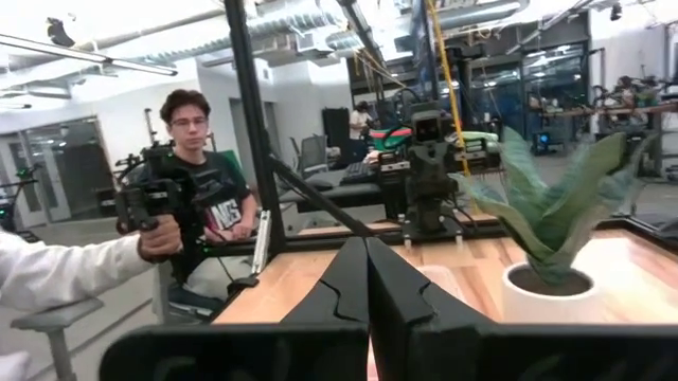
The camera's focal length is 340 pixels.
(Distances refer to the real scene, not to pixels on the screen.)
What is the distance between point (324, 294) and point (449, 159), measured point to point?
0.56 meters
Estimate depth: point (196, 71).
4.97 meters
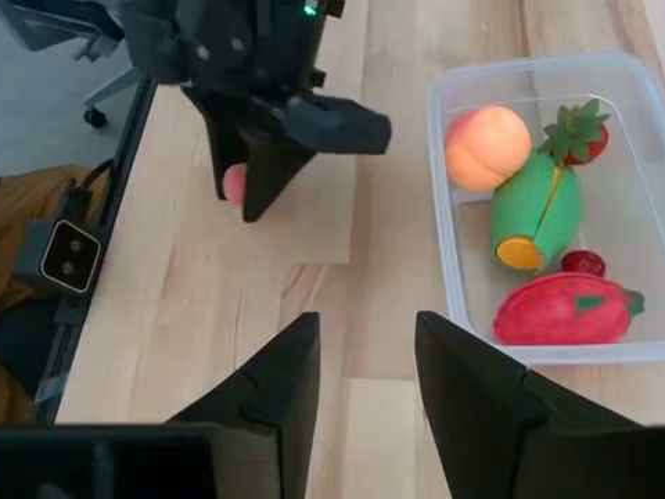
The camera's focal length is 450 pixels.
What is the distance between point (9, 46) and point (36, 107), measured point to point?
0.41 meters
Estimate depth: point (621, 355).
0.19 meters
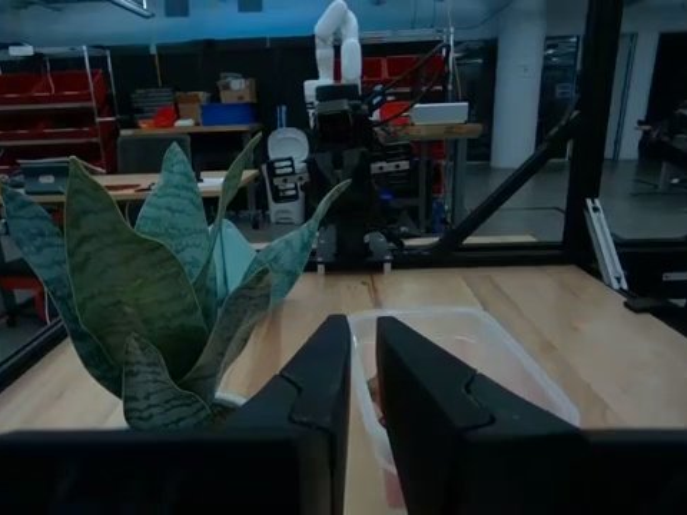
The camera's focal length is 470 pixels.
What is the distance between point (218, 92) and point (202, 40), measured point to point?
0.44 meters
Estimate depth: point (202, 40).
3.82 meters
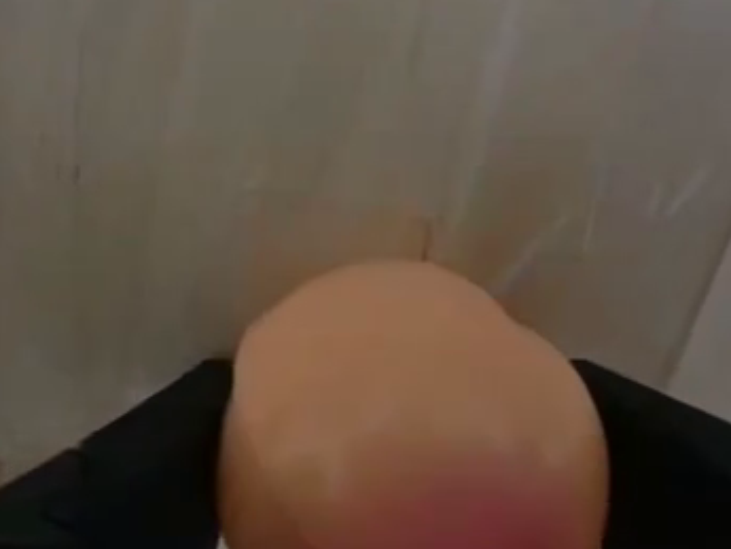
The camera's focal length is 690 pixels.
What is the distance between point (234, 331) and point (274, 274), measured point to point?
0.01 meters
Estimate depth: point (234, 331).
0.10 meters
